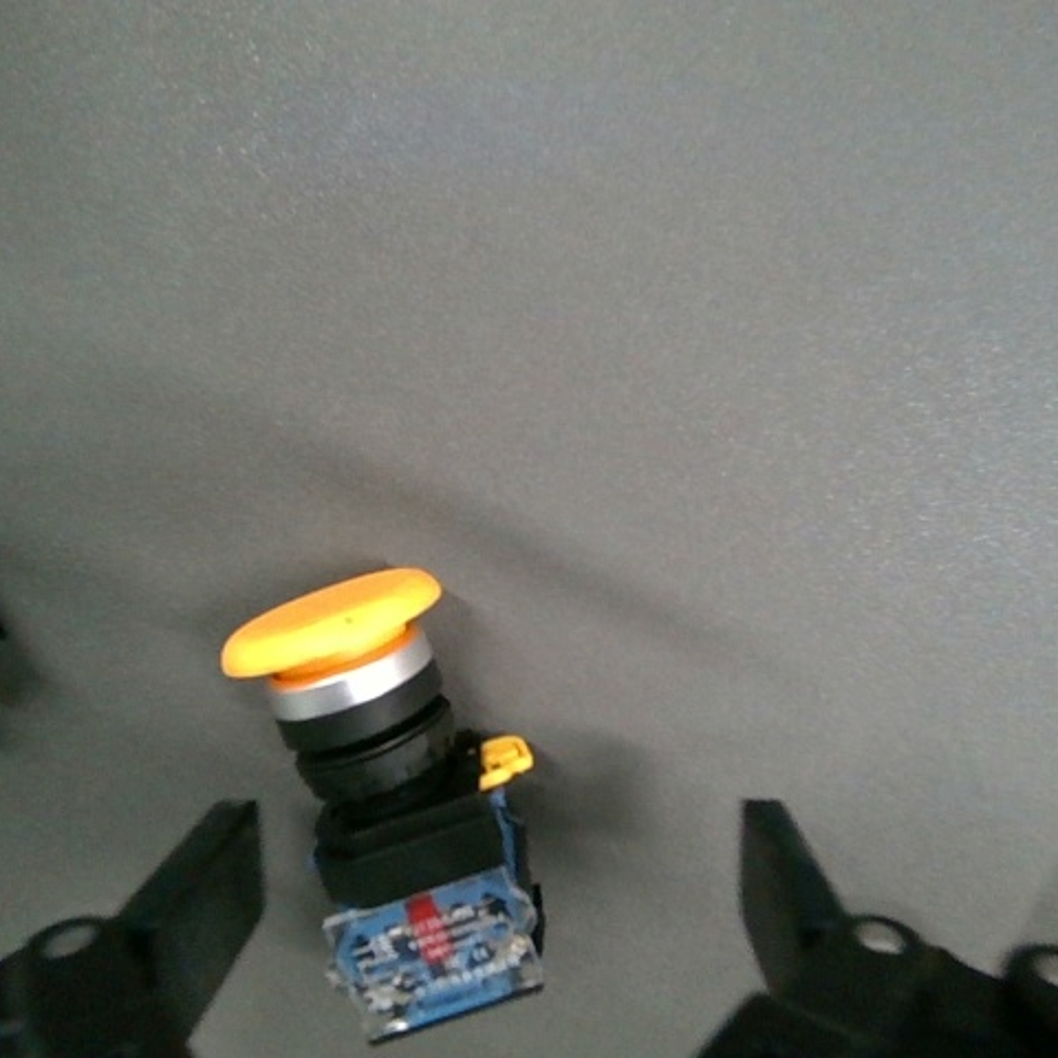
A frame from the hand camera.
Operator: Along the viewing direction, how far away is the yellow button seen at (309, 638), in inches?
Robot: 5.5 inches
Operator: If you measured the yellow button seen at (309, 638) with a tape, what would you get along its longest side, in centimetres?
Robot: 3.9 centimetres
